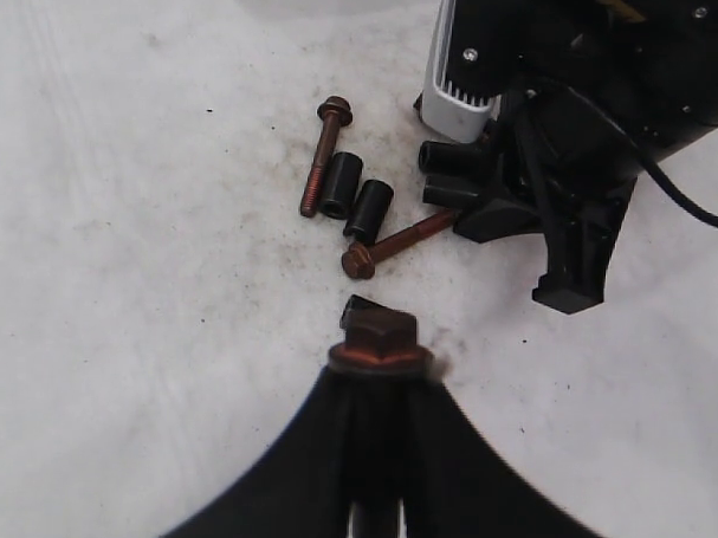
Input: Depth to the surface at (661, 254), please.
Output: 366 millimetres
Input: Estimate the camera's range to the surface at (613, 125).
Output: 220 millimetres
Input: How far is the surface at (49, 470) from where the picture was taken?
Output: 235 millimetres
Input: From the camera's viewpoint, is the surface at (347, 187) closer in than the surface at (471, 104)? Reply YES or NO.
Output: NO
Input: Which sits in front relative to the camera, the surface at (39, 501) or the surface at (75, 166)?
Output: the surface at (39, 501)
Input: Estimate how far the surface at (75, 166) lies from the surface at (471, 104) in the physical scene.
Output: 196 millimetres
